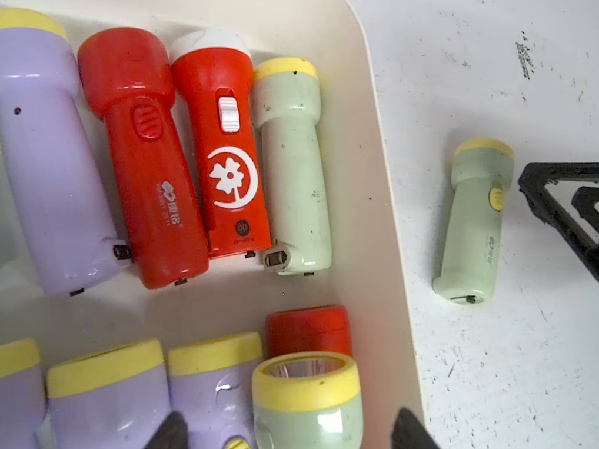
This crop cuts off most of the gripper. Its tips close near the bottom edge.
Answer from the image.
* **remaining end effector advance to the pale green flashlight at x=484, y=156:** 22.7 centimetres
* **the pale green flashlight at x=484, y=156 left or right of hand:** Right
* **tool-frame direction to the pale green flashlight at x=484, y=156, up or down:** Down
